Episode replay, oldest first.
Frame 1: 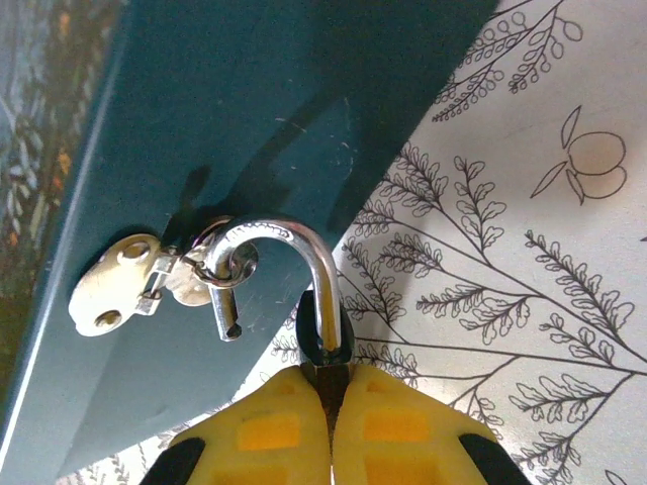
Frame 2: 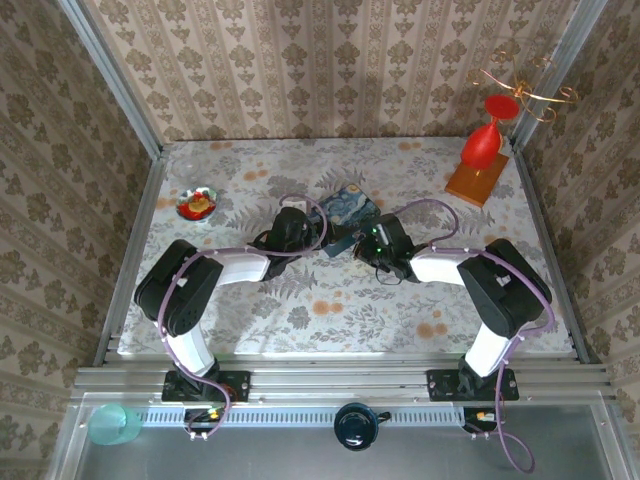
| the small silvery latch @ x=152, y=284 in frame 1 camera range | 7.7 centimeters |
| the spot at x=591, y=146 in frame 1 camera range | 7.8 centimeters |
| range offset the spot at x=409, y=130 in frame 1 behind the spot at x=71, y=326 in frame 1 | 3.0 centimeters |
